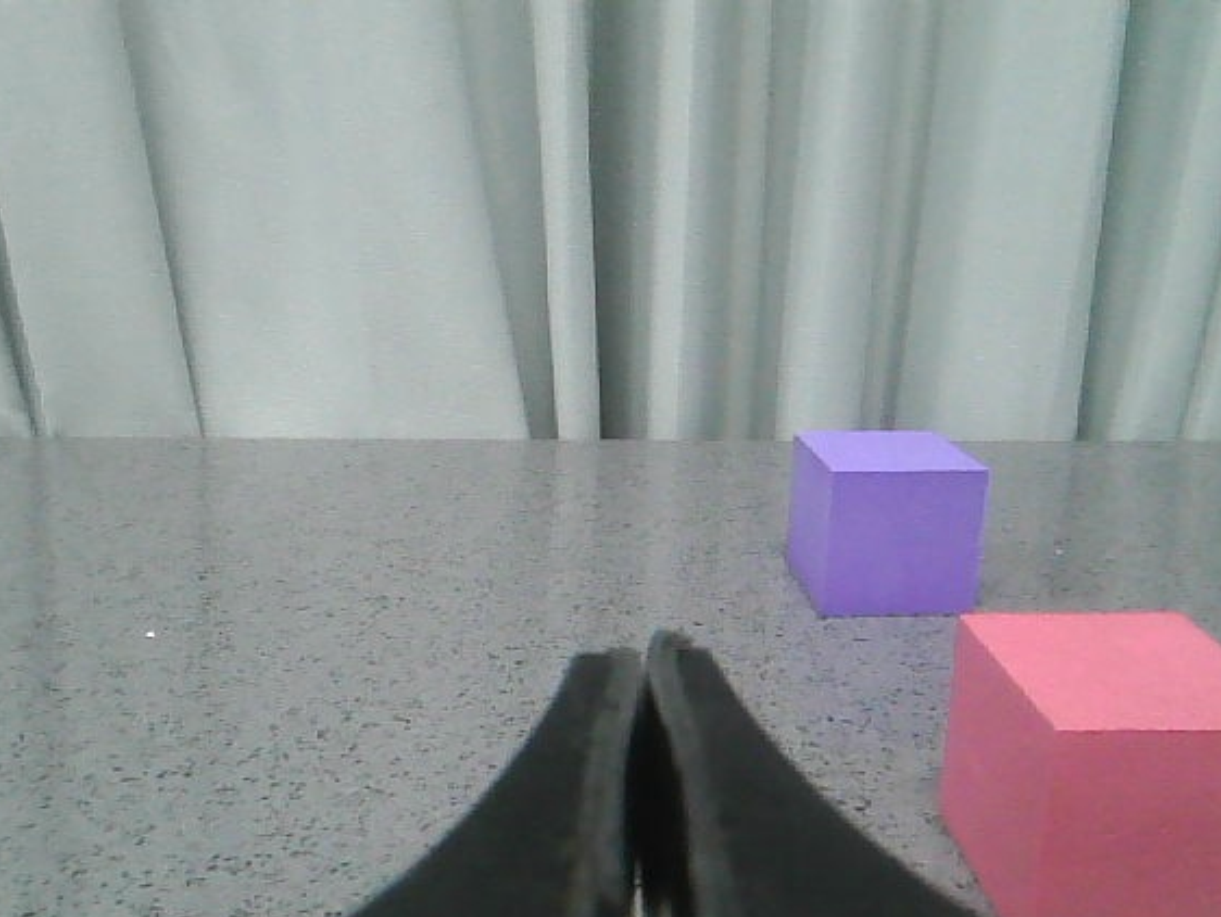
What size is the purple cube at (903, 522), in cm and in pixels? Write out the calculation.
Physical span ~ 8.0 cm
Edge pixels: (789, 522), (980, 522)
Span in pixels = 980 - 789 = 191 px
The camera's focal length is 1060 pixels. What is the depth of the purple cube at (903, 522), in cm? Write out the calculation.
Depth = focal length * physical span / span in pixels = 1060 * 8.0 / 191 = 44.4 cm
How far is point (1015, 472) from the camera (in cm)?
61.8
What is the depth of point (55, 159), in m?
0.592
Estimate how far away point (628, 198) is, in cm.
65.1
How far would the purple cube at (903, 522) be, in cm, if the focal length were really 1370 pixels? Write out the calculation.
Depth = focal length * physical span / span in pixels = 1370 * 8.0 / 191 = 57.4 cm
